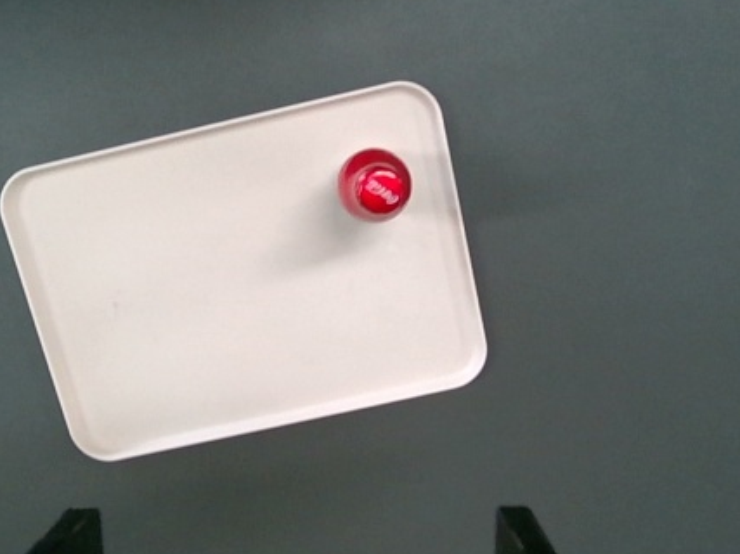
1. How much distance separates the camera from pixel (707, 475)? [cm] Roughly is fine. Digits only.
62
2. I'd like the distance from the camera to pixel (680, 487). [cm] Roughly is fine. Digits only.
62
3. How far from the camera would you say pixel (269, 255) is? [cm] Roughly is fine. Digits only.
57
4. Please estimate how far pixel (707, 475) lies from pixel (680, 487). [cm] Roughly is fine. Digits only.
3
5. Give the depth of pixel (220, 338) relative to the camera. [cm] Roughly is fine. Digits only.
58
6. What's the length of the vector from pixel (418, 83) to pixel (681, 331)? [cm] Roughly is fine. Digits only.
32
7. Let me know the depth of pixel (640, 144). [cm] Roughly is fine. Digits only.
58
8. Would pixel (681, 331) be more than 100 cm from the camera in this shot? Answer yes or no.
No
